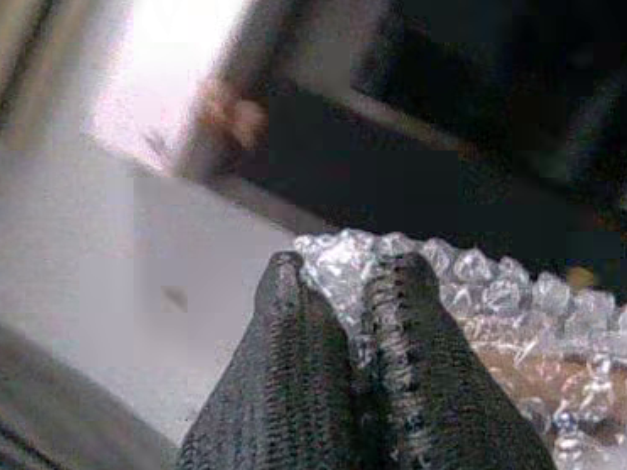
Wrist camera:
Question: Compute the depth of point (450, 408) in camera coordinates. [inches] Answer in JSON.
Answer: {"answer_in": 2.6}

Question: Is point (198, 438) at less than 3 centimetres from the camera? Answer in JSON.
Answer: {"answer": false}

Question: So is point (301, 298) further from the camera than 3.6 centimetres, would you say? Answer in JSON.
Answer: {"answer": true}

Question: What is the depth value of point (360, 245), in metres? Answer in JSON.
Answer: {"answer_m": 0.101}

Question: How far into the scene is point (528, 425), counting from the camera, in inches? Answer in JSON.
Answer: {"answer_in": 2.7}

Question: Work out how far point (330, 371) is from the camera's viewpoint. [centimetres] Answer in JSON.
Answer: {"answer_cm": 7.1}

